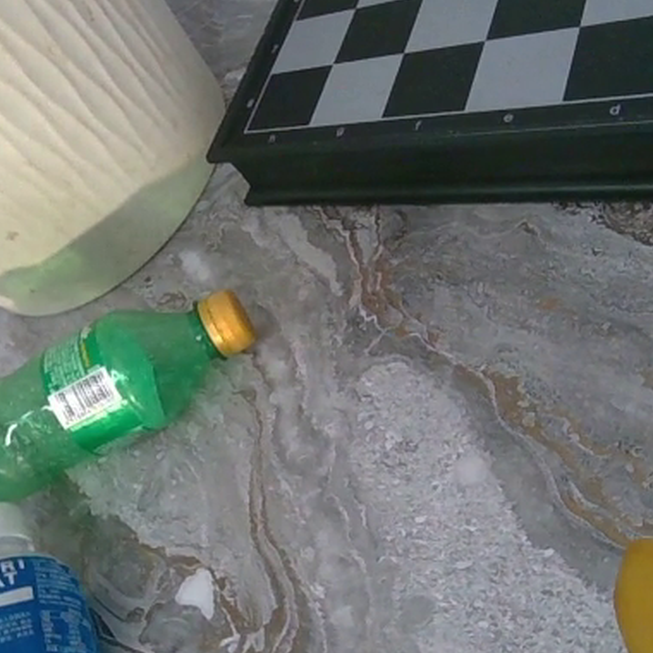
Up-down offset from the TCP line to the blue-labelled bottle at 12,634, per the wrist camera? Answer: down: 14.6 centimeters
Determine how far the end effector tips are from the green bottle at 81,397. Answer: 22.7 centimeters
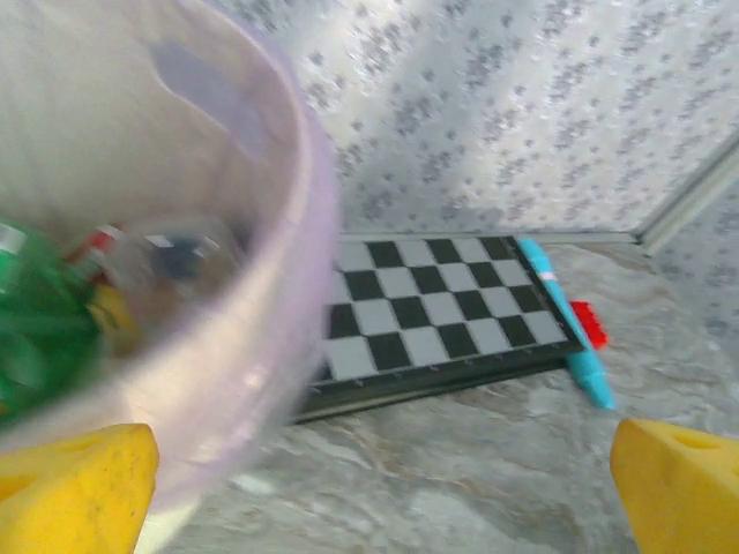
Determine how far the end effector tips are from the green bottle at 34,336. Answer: 20.2 centimeters
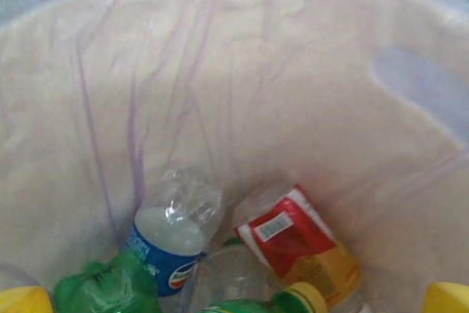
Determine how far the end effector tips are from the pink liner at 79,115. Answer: 16.7 centimeters
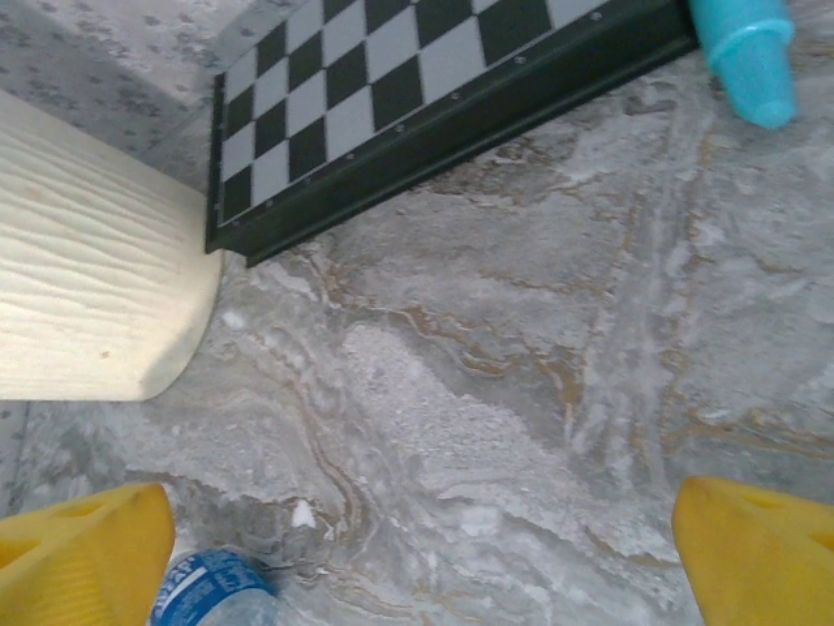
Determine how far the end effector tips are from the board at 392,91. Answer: 28.0 centimeters
